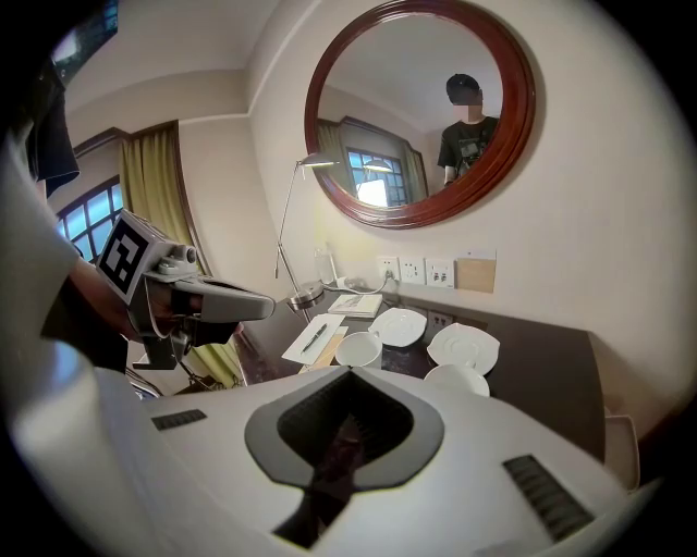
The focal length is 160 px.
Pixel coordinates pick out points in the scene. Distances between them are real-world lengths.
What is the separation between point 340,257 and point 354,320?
1.216 feet

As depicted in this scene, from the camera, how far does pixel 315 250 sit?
810 mm

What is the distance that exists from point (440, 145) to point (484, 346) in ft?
1.550

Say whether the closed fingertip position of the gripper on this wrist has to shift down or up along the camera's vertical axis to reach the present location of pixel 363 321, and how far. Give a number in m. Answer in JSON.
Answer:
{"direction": "down", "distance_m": 0.072}

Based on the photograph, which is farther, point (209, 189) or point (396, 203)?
point (209, 189)

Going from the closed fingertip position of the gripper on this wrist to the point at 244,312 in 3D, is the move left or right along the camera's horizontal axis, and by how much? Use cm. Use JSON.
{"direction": "left", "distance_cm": 9.0}

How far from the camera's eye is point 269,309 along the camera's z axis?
0.510 feet

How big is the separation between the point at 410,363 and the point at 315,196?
0.784 meters

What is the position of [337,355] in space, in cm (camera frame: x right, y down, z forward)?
(-2.3, 13.3, 28.0)

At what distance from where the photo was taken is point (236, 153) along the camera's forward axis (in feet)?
3.027

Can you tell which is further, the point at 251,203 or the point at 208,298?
the point at 251,203

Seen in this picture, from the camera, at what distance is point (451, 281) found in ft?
1.423

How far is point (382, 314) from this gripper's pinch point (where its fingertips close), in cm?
39.6

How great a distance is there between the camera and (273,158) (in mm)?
871

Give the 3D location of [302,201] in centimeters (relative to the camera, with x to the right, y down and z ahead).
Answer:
(-26.5, -44.0, 83.9)

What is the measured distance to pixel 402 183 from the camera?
1.366 ft

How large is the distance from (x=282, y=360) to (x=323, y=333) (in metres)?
0.144

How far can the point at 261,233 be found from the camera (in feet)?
3.895

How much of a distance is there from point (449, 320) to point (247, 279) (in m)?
1.303

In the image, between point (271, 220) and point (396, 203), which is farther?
point (271, 220)

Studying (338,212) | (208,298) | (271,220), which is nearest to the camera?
(208,298)

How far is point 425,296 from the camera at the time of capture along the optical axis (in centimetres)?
52.4

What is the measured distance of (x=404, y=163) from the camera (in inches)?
15.19

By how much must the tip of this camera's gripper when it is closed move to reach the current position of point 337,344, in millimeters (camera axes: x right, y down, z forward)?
(-29, 119, 323)

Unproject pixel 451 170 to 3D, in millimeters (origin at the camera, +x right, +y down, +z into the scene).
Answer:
(240, -264, 310)

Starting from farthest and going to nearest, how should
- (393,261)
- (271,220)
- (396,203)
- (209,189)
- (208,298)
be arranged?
(271,220), (209,189), (393,261), (396,203), (208,298)

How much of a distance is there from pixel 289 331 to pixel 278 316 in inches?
6.05
